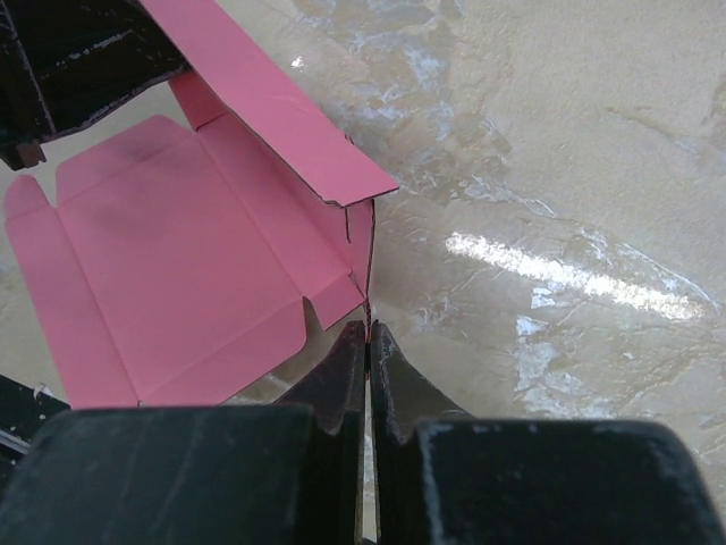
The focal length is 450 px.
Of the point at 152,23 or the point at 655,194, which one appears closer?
the point at 152,23

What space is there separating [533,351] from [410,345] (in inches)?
2.32

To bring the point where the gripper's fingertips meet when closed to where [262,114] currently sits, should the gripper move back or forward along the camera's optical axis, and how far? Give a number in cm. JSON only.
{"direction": "back", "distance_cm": 2.6}

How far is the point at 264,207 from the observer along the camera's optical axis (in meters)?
0.22

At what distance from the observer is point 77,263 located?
21.1 cm

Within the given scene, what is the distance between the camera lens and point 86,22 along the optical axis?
0.16 meters

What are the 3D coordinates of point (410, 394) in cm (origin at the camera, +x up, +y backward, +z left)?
(-2.2, -8.6, -0.7)

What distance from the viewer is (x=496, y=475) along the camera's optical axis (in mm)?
31

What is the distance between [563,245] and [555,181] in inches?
1.26

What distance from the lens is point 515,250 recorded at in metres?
0.22

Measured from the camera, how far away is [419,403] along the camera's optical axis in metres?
0.08

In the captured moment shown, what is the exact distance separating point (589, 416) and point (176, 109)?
28.7 centimetres

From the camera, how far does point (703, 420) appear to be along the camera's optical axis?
19.4 centimetres

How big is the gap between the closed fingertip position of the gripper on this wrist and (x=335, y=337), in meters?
0.08

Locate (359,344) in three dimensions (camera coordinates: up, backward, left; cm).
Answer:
(-1.7, -12.0, 0.3)

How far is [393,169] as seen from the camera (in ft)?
0.76

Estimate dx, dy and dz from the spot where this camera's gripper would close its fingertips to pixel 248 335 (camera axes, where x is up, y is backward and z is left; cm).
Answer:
(-0.8, -5.4, 5.5)

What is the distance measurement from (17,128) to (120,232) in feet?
0.26

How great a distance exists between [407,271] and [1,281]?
25.5 cm

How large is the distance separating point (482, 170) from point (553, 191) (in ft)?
0.12

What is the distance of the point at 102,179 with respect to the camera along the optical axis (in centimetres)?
22.6

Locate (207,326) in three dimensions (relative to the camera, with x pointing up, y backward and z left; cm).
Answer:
(-2.2, -20.4, 7.6)

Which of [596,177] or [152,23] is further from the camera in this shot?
[596,177]

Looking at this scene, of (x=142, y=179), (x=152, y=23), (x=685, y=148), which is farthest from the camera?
(x=142, y=179)

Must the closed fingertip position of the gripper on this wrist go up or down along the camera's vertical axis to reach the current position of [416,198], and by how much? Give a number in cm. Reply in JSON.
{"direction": "up", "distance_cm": 5.9}

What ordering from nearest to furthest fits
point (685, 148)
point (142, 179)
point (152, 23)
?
point (152, 23)
point (685, 148)
point (142, 179)

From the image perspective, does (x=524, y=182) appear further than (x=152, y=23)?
Yes
